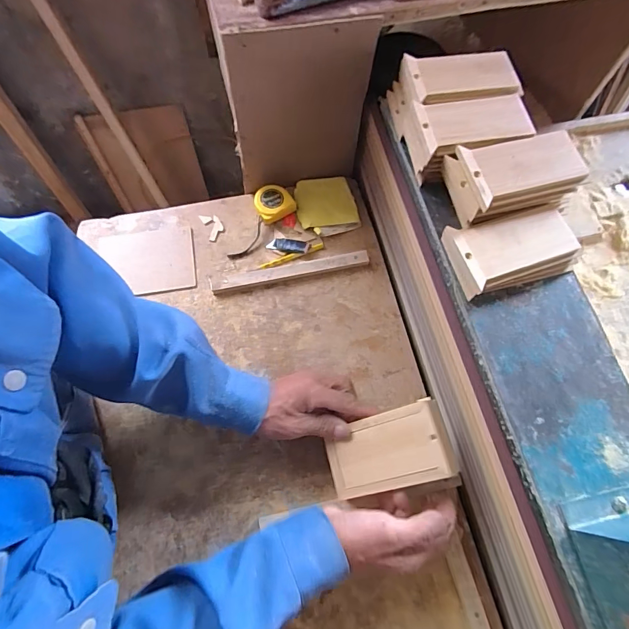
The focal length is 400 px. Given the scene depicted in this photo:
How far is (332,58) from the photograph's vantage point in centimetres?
46.6

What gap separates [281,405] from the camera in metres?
0.426

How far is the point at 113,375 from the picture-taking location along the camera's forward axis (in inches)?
15.45

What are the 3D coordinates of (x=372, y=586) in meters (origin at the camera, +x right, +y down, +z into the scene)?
(0.066, 0.309, 0.450)

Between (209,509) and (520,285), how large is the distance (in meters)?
0.432

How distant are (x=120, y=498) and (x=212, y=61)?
111.4cm

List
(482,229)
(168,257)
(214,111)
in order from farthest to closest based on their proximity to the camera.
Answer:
(214,111) → (168,257) → (482,229)

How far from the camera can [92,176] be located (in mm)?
1379

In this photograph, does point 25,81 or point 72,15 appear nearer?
point 72,15

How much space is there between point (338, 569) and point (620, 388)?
0.309m

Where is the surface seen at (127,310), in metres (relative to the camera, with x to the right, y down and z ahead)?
(-0.189, -0.004, 0.400)

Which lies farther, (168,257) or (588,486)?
(168,257)

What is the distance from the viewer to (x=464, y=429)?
48.0cm

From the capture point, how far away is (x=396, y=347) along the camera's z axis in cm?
55.3

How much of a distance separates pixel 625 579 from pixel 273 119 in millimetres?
588

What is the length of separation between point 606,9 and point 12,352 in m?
0.883

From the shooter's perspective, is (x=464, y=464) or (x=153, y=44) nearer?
(x=464, y=464)

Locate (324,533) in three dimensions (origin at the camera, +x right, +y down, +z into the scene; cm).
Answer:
(0.9, 20.1, 36.4)

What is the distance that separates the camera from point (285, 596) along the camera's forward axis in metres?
0.331

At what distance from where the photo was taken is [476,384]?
407 mm

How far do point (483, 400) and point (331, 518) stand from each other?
0.622 feet

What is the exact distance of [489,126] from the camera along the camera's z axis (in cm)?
41.5

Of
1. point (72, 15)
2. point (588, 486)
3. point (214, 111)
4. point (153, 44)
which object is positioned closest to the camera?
point (588, 486)
